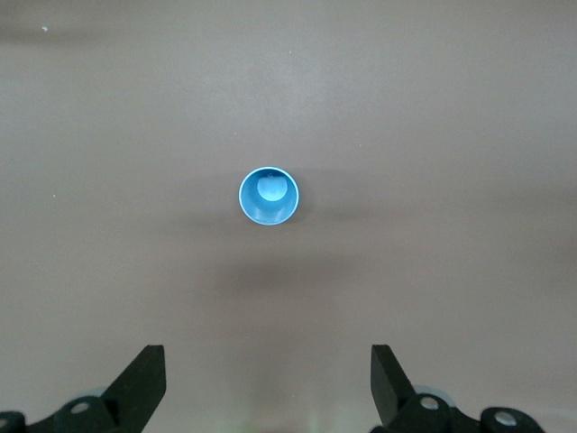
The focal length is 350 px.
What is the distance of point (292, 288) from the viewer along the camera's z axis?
0.605m

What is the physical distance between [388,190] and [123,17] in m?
0.471

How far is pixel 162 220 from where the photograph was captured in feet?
1.879

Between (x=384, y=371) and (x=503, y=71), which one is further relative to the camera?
(x=503, y=71)

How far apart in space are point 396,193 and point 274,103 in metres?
0.240

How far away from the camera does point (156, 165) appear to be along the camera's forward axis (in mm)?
550

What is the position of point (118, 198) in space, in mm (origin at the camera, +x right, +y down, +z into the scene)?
(-279, -35, 563)

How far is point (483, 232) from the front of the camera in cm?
58.4

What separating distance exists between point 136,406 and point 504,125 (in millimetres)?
609

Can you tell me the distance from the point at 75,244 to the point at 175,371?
28.7cm

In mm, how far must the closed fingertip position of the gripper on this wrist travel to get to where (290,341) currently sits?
492

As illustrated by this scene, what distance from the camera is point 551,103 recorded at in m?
0.534

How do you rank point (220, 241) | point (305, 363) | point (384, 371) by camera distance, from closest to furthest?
point (384, 371)
point (220, 241)
point (305, 363)

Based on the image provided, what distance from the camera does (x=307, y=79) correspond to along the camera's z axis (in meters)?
0.522

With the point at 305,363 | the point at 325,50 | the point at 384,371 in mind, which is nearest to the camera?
the point at 384,371

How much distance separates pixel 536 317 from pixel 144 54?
2.588 ft

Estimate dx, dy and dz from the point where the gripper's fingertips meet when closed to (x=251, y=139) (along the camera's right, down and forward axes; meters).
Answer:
(-0.051, -0.188, 0.378)

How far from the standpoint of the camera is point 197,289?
0.603 m

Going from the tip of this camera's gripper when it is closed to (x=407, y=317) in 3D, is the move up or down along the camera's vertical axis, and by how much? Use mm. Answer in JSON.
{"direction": "down", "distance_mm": 112}

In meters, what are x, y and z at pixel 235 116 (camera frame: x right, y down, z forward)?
(-0.085, -0.158, 0.534)

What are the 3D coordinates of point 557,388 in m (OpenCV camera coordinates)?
(0.508, 0.321, 0.663)

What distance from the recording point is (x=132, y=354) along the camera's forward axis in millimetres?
634

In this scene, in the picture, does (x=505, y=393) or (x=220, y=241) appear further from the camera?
(x=505, y=393)

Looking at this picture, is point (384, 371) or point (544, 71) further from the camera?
point (544, 71)

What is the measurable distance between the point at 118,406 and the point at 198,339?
54.8cm

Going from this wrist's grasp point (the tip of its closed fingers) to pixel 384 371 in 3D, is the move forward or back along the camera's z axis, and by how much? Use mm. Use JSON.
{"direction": "back", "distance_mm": 38}

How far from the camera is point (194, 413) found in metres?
0.668
